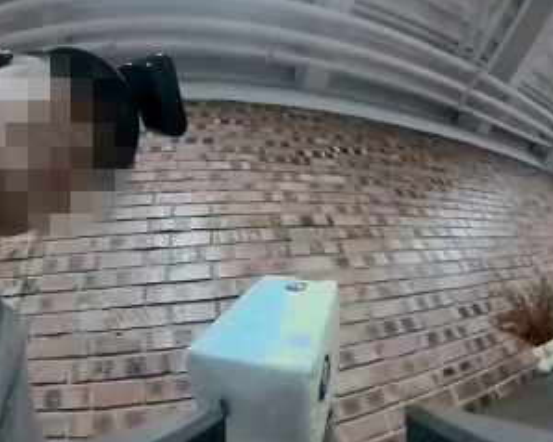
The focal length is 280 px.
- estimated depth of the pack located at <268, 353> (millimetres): 126
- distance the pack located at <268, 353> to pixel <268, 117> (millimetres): 1358
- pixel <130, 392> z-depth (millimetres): 466
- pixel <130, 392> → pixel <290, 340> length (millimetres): 521
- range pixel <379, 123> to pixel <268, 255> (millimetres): 1287
